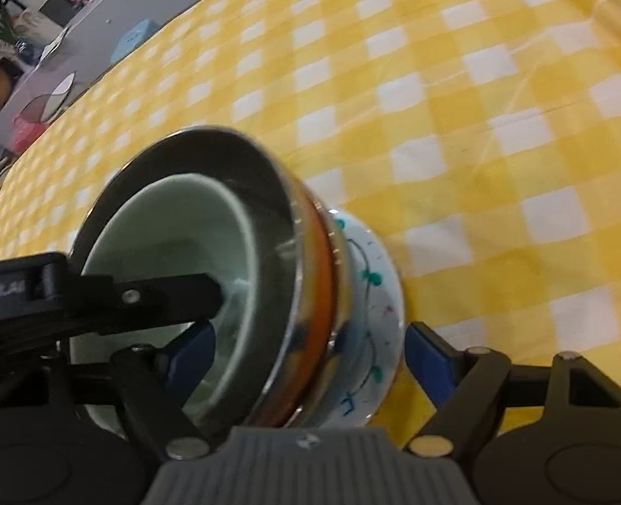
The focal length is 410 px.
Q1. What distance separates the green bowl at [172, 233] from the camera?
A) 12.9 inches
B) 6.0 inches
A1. B) 6.0 inches

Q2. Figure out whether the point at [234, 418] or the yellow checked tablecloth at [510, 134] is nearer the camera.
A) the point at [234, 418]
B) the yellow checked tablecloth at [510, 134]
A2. A) the point at [234, 418]

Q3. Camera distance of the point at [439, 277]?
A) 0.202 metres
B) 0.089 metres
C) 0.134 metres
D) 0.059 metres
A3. A) 0.202 metres

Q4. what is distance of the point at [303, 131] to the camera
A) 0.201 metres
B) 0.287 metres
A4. B) 0.287 metres

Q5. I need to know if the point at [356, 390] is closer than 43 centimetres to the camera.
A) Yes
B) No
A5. A) Yes

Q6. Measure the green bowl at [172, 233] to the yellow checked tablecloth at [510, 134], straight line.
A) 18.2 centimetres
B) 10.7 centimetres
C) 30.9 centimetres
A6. A) 18.2 centimetres

